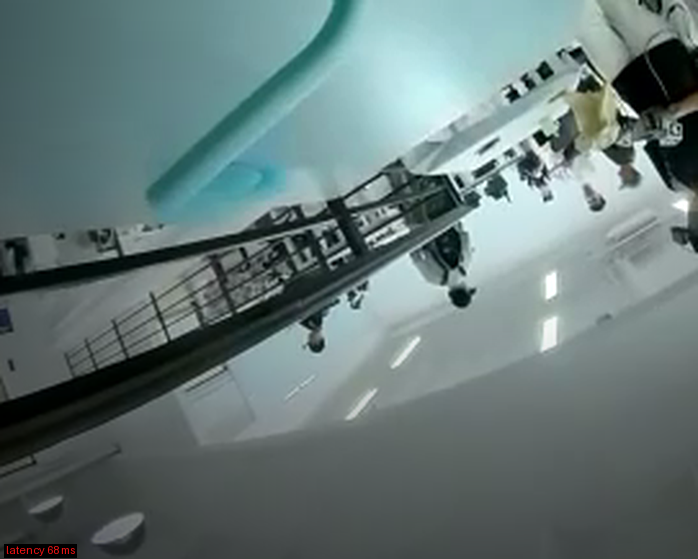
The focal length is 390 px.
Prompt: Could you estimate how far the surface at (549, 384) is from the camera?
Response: Close to 265 cm.

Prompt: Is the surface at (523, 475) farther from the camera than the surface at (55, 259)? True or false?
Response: false

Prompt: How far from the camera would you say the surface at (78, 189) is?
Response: The depth is 40 cm.

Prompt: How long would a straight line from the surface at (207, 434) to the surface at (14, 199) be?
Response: About 561 cm apart.

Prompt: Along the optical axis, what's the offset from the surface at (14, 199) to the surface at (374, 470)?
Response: Roughly 313 cm farther from the camera.

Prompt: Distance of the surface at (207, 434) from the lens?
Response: It's 529 cm away.

